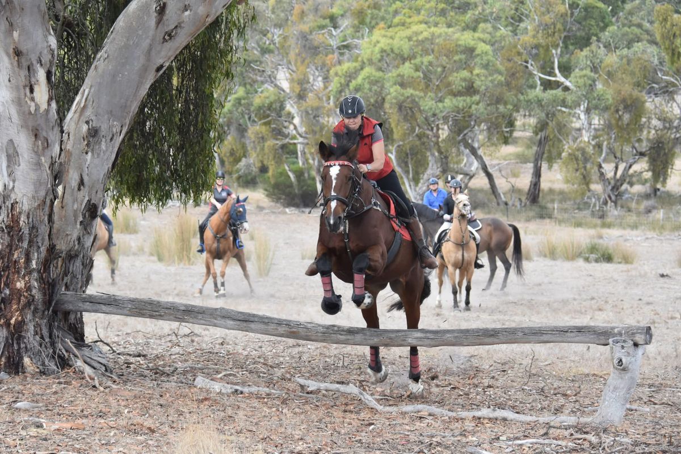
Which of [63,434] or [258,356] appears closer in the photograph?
[63,434]

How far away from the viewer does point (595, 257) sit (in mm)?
21312

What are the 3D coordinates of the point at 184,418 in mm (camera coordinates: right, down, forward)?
(-1284, 1573, 6320)

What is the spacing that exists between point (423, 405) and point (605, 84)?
31.0m

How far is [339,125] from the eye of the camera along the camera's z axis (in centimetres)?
758

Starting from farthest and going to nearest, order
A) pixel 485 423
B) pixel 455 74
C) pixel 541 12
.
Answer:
pixel 541 12 → pixel 455 74 → pixel 485 423

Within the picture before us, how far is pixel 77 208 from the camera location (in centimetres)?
727

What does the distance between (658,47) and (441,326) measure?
3192cm

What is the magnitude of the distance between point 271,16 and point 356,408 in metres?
35.9

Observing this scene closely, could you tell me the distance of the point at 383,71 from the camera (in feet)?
110

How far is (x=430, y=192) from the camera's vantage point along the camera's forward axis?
17.2 metres

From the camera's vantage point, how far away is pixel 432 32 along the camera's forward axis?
32906 mm

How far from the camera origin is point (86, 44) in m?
8.23

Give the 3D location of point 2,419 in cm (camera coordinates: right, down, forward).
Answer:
(-261, 148, 595)

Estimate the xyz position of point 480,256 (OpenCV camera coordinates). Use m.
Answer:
(4.51, 0.94, 24.73)

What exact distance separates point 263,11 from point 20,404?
36888mm

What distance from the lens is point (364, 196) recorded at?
724 centimetres

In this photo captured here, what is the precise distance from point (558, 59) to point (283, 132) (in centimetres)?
1494

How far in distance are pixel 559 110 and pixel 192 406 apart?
32.2 m

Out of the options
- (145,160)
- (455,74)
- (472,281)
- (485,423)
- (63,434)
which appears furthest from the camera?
(455,74)

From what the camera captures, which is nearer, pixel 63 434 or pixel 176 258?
pixel 63 434

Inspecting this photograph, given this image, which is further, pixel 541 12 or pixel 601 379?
pixel 541 12

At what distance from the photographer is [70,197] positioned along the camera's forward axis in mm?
7180
